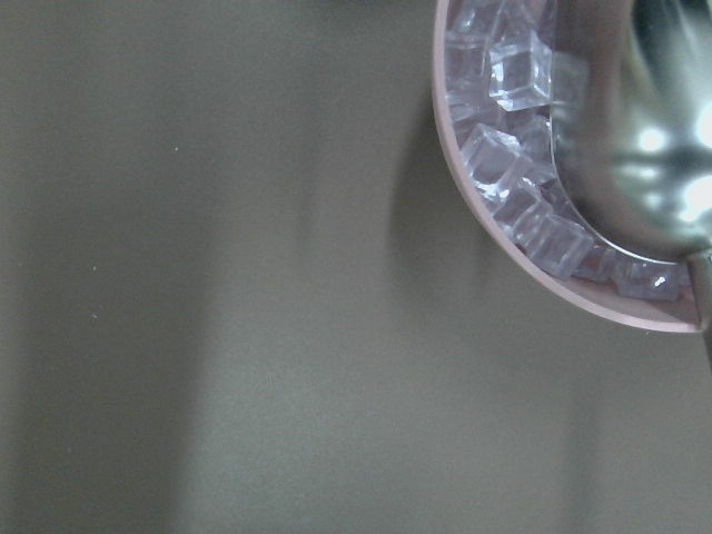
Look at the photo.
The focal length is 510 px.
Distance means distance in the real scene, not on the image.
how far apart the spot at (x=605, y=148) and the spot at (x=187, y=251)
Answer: 21 centimetres.
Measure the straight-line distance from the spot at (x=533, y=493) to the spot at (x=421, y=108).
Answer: 23 centimetres.
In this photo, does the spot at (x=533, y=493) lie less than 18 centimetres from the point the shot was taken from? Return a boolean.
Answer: False
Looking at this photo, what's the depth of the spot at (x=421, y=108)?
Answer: 28 centimetres.
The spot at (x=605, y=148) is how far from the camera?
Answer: 20 centimetres.
